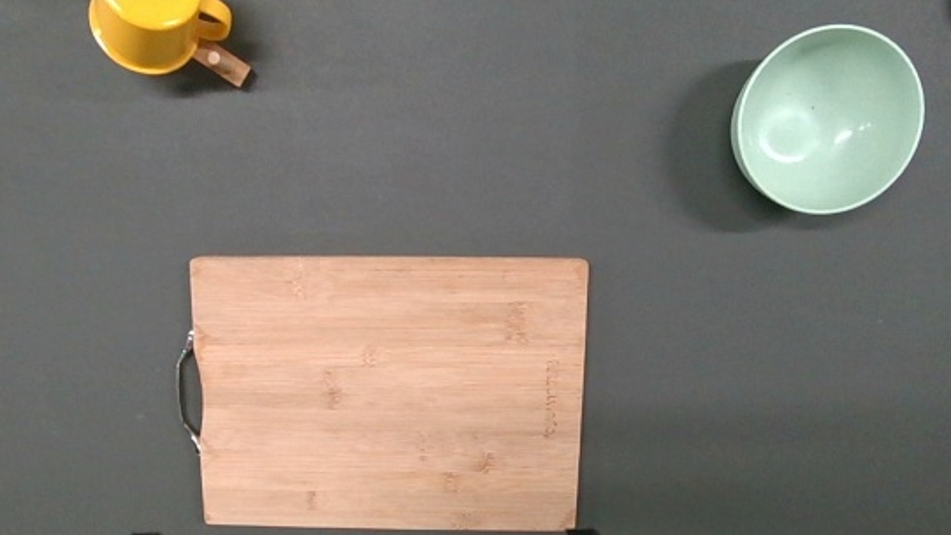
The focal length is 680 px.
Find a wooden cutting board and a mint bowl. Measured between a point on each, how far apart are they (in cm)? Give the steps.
Wooden cutting board: pixel (387, 389), depth: about 58.3 cm
Mint bowl: pixel (828, 115), depth: about 53.6 cm
Offset in the image plane: about 41.6 cm
Depth offset = 58.3 - 53.6 = 4.7 cm
Distance = sqrt(offset in the image plane^2 + depth offset^2) = sqrt(41.6^2 + 4.7^2) = 41.9 cm
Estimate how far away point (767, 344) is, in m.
0.577
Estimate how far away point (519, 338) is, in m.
0.571
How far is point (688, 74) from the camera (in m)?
0.545
